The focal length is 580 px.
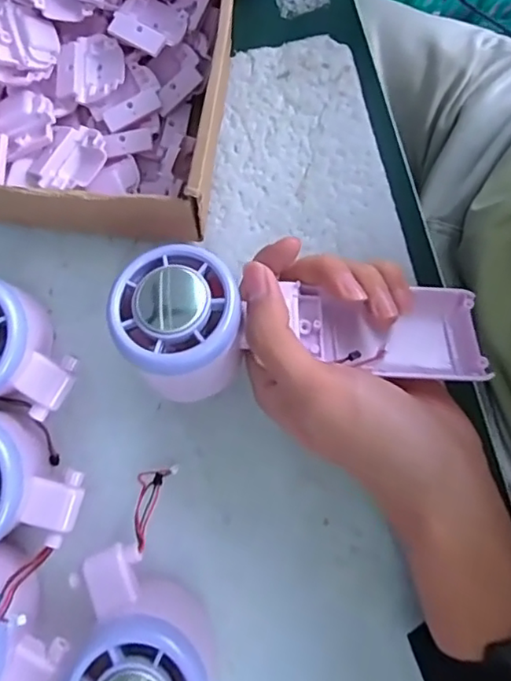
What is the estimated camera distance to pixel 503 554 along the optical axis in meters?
0.260

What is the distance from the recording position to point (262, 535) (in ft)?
1.007

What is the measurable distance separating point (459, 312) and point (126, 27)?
8.53 inches

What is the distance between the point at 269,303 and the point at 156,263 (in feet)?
0.174

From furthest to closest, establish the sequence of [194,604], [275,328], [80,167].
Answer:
1. [194,604]
2. [80,167]
3. [275,328]

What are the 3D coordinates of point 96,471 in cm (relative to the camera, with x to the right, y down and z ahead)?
(-7.7, 5.8, 30.1)

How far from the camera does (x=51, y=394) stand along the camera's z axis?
27.2 centimetres

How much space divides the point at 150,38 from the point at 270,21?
0.088 meters

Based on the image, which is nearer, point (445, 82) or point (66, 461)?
point (66, 461)

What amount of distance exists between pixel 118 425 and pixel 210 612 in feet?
0.306

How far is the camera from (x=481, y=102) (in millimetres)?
462

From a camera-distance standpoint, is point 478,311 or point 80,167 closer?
point 80,167

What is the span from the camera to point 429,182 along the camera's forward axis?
469mm

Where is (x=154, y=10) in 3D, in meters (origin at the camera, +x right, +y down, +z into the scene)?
(-0.054, -0.176, 0.276)

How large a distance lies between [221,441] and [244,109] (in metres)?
0.178

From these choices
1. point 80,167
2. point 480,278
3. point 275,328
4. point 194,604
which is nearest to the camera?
point 275,328

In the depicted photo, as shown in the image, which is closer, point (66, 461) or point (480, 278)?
point (66, 461)

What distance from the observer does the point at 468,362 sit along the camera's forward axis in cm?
27.2

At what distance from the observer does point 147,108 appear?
278 millimetres

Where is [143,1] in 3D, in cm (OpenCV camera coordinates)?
(-6.0, -18.0, 27.3)

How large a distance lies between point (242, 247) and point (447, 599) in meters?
0.174

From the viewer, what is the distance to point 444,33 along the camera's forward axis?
0.463 meters

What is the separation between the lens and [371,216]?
0.310 m
